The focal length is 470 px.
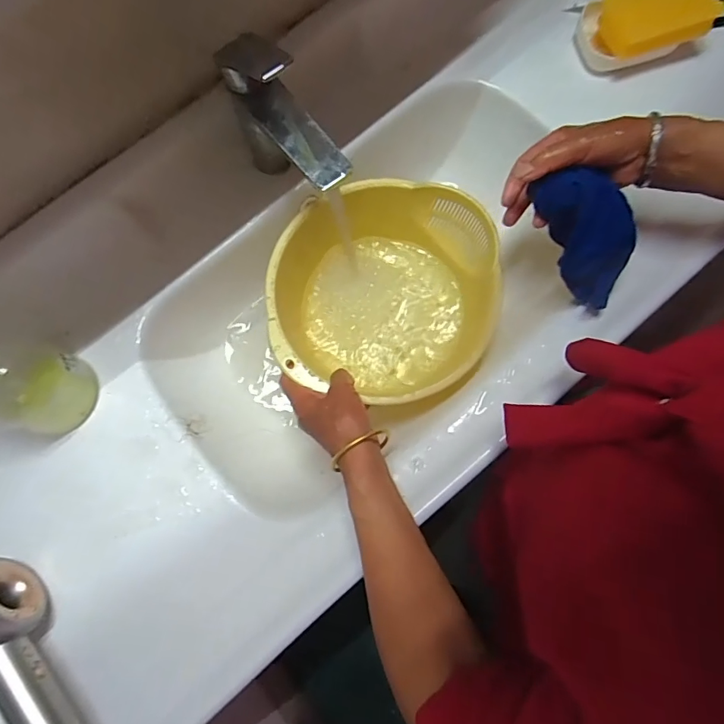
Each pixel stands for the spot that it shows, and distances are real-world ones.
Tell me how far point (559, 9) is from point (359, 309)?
43.7cm

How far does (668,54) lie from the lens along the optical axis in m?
0.543

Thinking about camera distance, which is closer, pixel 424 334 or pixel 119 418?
pixel 119 418

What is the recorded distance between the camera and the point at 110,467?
0.491m

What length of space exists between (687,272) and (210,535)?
0.539m

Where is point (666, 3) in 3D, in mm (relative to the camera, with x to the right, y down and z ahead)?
(325, -383, 503)

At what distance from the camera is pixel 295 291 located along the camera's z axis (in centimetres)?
56.3

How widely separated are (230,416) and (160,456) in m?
0.092

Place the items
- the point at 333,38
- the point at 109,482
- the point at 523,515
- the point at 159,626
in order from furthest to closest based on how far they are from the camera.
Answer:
the point at 333,38 > the point at 109,482 > the point at 159,626 > the point at 523,515

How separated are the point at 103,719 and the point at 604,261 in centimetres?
59.3

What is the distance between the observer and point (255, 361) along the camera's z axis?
24.73 inches

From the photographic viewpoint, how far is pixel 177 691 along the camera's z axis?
16.25 inches

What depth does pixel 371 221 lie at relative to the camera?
1.800 feet

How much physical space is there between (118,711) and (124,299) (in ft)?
1.321

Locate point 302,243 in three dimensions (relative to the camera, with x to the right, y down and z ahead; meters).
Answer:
(-0.067, -0.134, 0.532)

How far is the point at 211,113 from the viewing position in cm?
50.5

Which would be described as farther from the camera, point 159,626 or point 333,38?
point 333,38

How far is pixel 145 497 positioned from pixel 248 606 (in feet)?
0.494

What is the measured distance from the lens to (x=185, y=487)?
47.8cm

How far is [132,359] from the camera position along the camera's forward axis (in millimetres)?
512

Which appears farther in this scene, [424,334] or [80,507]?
[424,334]

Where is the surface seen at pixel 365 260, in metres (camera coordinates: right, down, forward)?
(0.005, -0.126, 0.589)

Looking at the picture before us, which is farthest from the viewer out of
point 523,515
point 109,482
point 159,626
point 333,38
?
point 333,38
